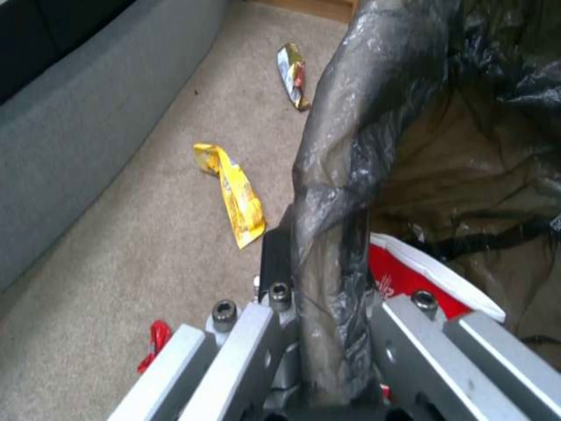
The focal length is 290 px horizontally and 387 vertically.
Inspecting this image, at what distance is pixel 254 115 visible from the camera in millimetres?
689

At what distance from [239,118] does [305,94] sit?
183 millimetres

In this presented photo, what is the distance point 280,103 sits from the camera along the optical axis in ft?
2.352

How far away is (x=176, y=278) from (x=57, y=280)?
18.2 cm

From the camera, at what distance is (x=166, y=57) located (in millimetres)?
627

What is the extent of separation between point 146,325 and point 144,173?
0.245 meters

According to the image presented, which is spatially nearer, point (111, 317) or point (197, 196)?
point (111, 317)

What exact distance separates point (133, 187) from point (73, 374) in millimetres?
264

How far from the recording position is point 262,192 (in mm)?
573

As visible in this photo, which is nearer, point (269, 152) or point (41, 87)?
point (41, 87)

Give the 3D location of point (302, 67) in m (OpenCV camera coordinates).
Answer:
(0.061, -0.279, 0.729)

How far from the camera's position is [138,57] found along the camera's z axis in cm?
54.1

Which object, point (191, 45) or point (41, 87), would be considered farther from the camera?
point (191, 45)

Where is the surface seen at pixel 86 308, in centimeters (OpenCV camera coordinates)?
(-29.4, 10.8, 44.0)

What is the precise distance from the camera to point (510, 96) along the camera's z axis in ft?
0.498

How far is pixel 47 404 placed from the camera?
371mm

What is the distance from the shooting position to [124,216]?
1.730 feet

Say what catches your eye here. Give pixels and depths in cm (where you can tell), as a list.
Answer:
- red scrap [152, 344]: 42.5 cm
- liner [345, 176]
